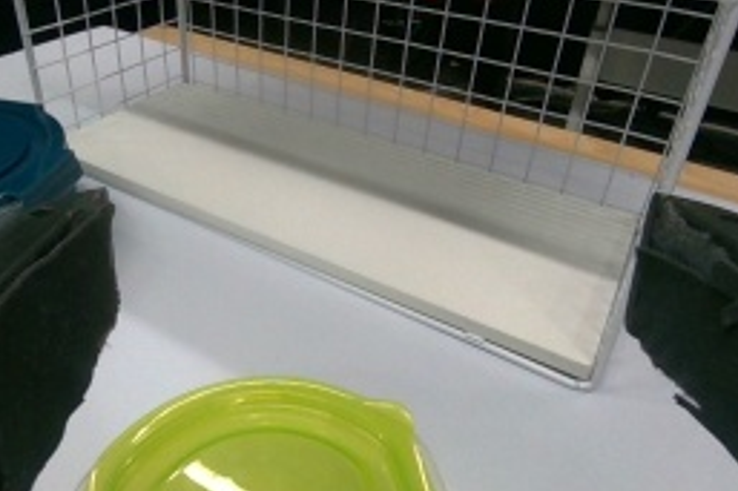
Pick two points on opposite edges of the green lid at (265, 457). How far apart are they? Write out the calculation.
Real size ≈ 10.0 cm
Opposite edges: (101, 457), (426, 457)
Size in the image = 426 - 101 = 325 px
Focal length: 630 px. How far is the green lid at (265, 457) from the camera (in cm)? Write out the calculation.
Distance from the camera = focal length * real size / size in the image = 630 * 10.0 / 325 = 19.4 cm
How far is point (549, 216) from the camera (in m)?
0.40
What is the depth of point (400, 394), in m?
0.29
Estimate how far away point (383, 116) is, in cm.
54.0
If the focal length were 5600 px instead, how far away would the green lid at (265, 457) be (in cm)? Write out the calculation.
Distance from the camera = focal length * real size / size in the image = 5600 * 10.0 / 325 = 172.3 cm
